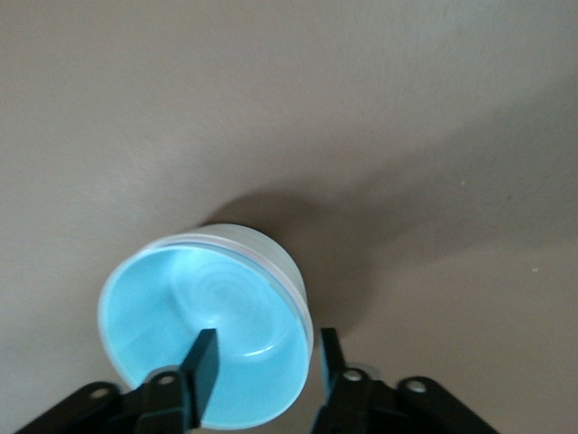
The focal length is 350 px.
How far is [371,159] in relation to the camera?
19.9 cm

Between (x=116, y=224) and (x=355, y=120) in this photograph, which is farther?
(x=116, y=224)

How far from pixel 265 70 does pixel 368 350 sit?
19.2 cm

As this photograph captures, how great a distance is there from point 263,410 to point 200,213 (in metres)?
0.13

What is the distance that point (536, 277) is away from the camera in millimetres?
202

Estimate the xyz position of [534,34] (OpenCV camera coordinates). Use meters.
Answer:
(0.115, -0.087, 0.164)

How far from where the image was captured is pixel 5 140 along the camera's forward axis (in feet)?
0.79

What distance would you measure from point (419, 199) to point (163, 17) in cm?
17.7

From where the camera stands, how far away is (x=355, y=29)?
178mm

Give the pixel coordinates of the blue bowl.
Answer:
(194,325)

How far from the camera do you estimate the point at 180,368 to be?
12.5 centimetres

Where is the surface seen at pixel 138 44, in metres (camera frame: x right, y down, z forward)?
(-0.089, -0.101, 0.202)

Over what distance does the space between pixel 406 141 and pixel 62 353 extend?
1.057ft

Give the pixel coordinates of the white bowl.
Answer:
(266, 251)

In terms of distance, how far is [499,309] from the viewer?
0.21 m

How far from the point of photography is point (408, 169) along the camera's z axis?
7.74 inches

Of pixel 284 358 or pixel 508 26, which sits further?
pixel 284 358

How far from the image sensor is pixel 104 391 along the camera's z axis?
0.351 feet
